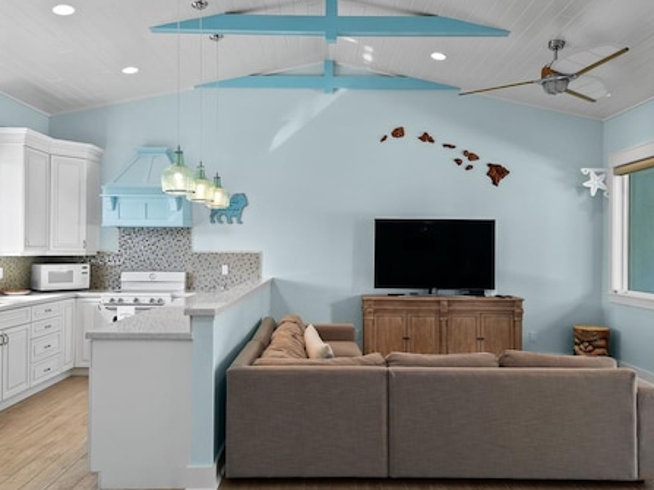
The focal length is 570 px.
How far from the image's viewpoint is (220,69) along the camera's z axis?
6381 mm

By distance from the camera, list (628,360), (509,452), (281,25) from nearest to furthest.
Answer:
(509,452)
(281,25)
(628,360)

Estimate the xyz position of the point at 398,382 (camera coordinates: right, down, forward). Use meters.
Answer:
(0.40, 0.78, 3.23)

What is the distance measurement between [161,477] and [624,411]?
2594mm

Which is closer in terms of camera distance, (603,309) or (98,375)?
(98,375)

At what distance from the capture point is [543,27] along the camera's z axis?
4736 millimetres

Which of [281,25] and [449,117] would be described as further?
[449,117]

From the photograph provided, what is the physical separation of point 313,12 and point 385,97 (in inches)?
60.2

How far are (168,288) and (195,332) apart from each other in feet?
11.8

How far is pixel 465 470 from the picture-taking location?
3.20 meters

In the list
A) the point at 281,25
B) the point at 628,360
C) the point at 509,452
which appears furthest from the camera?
the point at 628,360

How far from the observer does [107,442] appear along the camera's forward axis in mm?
3195

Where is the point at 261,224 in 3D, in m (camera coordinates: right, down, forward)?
(-0.78, -0.24, 6.77)

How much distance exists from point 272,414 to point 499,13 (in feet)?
11.9

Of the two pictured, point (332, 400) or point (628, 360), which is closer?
point (332, 400)

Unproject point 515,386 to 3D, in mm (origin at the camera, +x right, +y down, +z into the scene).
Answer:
(1053, 792, 3193)

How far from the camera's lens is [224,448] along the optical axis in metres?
3.50

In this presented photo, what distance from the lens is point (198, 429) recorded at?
3166 millimetres

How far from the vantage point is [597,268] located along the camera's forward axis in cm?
670

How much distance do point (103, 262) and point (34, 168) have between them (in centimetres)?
139

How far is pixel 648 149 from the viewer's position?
18.4 feet

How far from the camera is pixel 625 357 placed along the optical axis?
611cm

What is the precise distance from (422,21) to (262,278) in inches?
130
